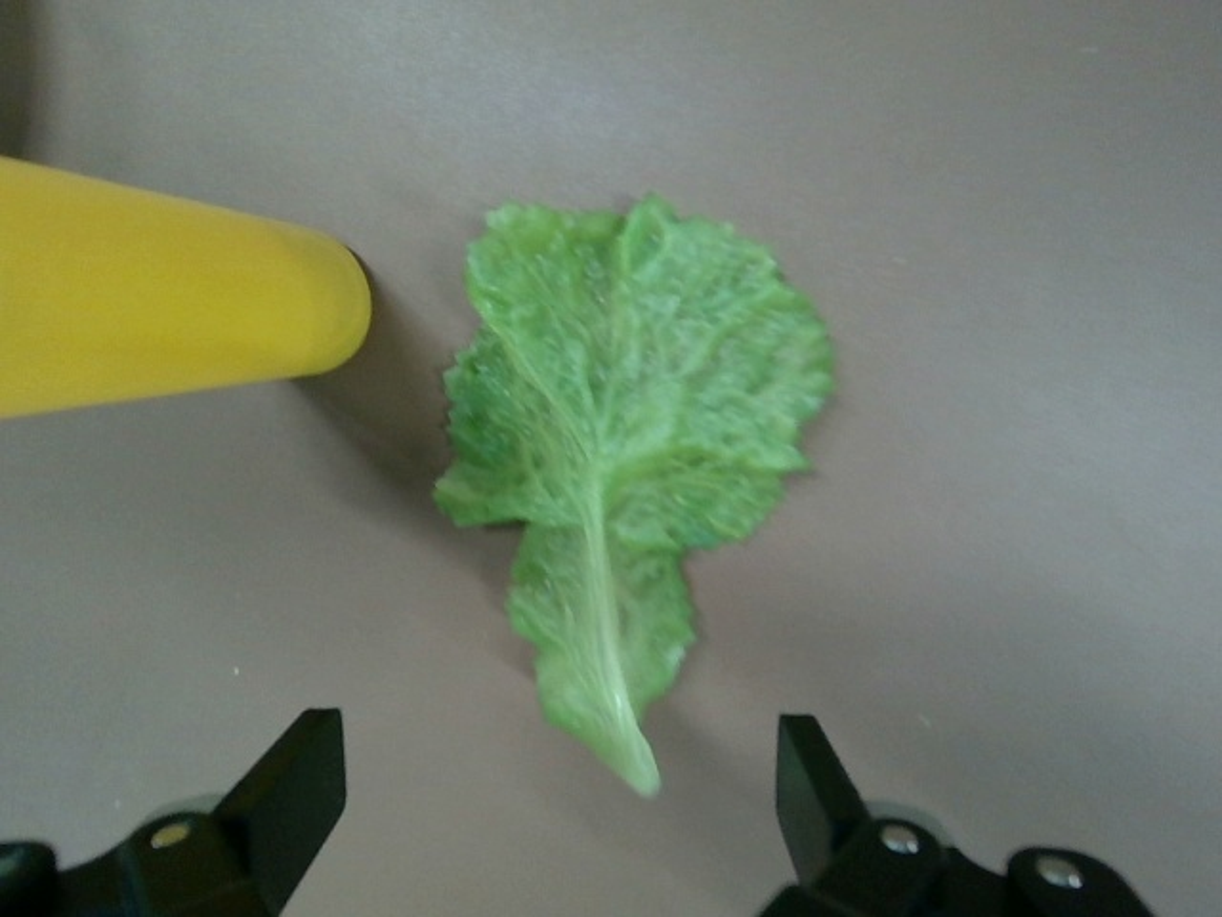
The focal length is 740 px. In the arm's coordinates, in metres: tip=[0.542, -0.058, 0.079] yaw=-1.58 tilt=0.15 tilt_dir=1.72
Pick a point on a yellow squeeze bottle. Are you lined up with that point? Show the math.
Yellow squeeze bottle: pixel (138, 295)
Spot straight below the gripper: (606, 634)
Gap right in the picture ≈ -0.079 m
Gap up in the picture ≈ 0.094 m
Picture right, in the arm's axes = (cos(yaw), sin(yaw)) = (cos(-1.58), sin(-1.58)) = (-0.009, -1.000)
Picture up, in the arm's axes = (-sin(yaw), cos(yaw)) = (1.000, -0.009)
Move = gap right × picture right + gap up × picture up = -0.079 × (-0.009, -1.000) + 0.094 × (1.000, -0.009) = (0.095, 0.078) m
New position = tip + move = (0.542, -0.058) + (0.095, 0.078) = (0.637, 0.020) m
Distance to move = √(0.095² + 0.078²) = 0.123 m
Lined up (within 0.02 m)? 0.123 ≥ 0.02, so no
